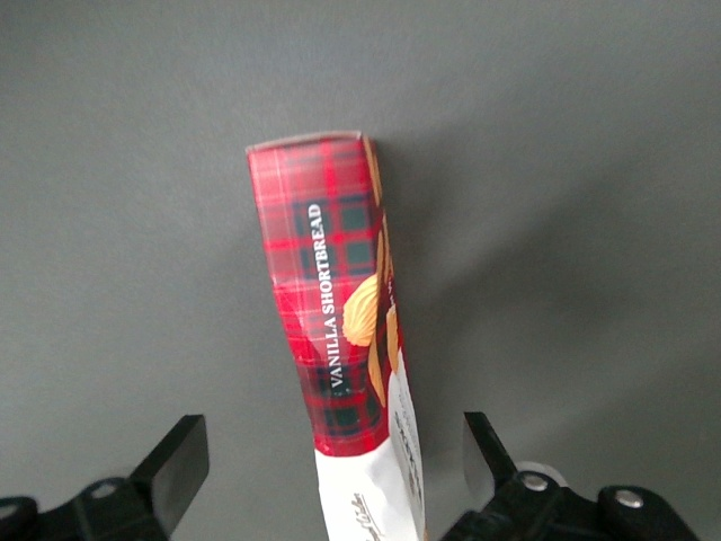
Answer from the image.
Question: If the end effector should aim straight at the tartan box at (319,205), what in-plane move is needed?
Answer: Left 0.1 inches, up 3.1 inches

